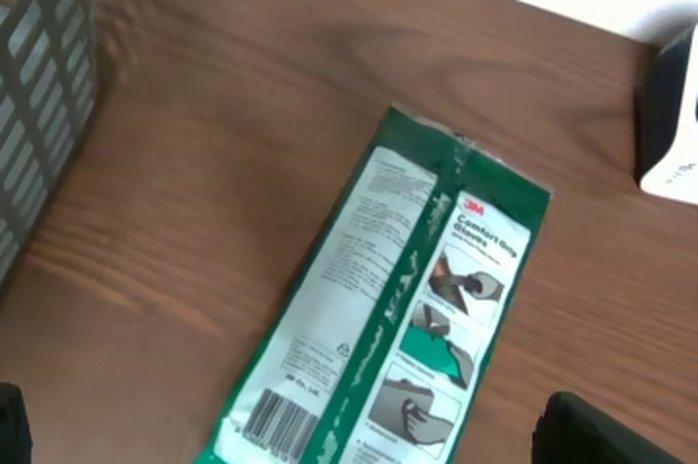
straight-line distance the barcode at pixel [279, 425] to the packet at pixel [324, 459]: 32mm
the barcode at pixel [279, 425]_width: 36mm
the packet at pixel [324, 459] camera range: 363mm
